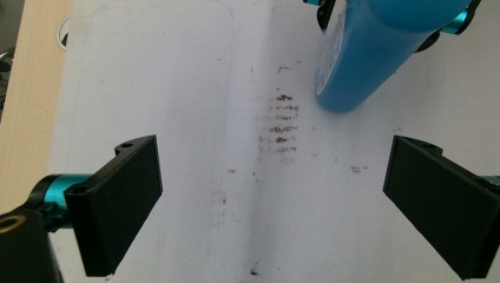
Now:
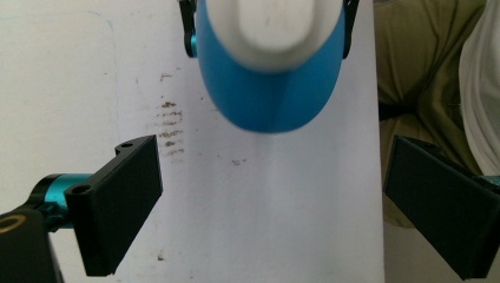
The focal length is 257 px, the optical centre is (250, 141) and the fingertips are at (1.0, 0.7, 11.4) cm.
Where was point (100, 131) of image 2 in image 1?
[205, 118]
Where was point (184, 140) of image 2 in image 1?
[298, 138]
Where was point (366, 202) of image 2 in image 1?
out of view
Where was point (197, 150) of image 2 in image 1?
[312, 150]
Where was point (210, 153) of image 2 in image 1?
[326, 156]
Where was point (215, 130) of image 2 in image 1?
[334, 130]
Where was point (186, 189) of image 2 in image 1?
[294, 193]
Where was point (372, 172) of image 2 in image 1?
out of view
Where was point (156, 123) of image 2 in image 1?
[268, 115]
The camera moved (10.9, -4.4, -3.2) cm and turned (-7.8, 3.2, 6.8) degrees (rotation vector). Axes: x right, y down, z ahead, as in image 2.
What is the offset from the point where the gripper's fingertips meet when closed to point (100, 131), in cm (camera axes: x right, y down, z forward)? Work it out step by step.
In image 1: (205, 118)
Lens distortion: small
Without the rotation = (205, 118) rotated by (7.8, -3.2, -6.8) degrees = (184, 88)
Shift in x = 184 − 100 = 84 px
Pixels from centre = 184 − 250 = -66 px
Depth = (focal length × move right − pixels from centre × move ahead) / shift = (257 × 10.9 − (-66) × (-3.2)) / 84 = (2801.3 − 211.2) / 84 = 2590.1 / 84 = 30.8 cm
Right of the camera = (x − centre x) × depth / focal length = (100 − 250) × 30.8 / 257 = -18.0 cm
Down from the camera = (y − centre y) × depth / focal length = (131 − 141) × 30.8 / 257 = -1.2 cm
Offset = (right, down, depth) − fingertips = (-18.0, -1.2, 30.8) − (1.0, 0.7, 11.4) = (-19.0, -1.9, 19.4) cm
If I closed now, would that point be between the fingertips? no
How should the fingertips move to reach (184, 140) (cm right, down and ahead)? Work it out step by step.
In image 1: (298, 138)
Lens distortion: small
Without the rotation = (298, 138) rotated by (7.8, -3.2, -6.8) degrees = (281, 98)
Shift in x = 281 − 184 = 97 px
Pixels from centre = 281 − 250 = 31 px
Depth = (focal length × move right − pixels from centre × move ahead) / shift = (257 × 10.9 − 31 × (-3.2)) / 97 = (2801.3 − (-99.2)) / 97 = 2900.5 / 97 = 29.9 cm
Right of the camera = (x − centre x) × depth / focal length = (184 − 250) × 29.9 / 257 = -7.7 cm
Down from the camera = (y − centre y) × depth / focal length = (140 − 141) × 29.9 / 257 = -0.1 cm
Offset = (right, down, depth) − fingertips = (-7.7, -0.1, 29.9) − (1.0, 0.7, 11.4) = (-8.7, -0.8, 18.5) cm
If I closed now, would that point be between the fingertips? no
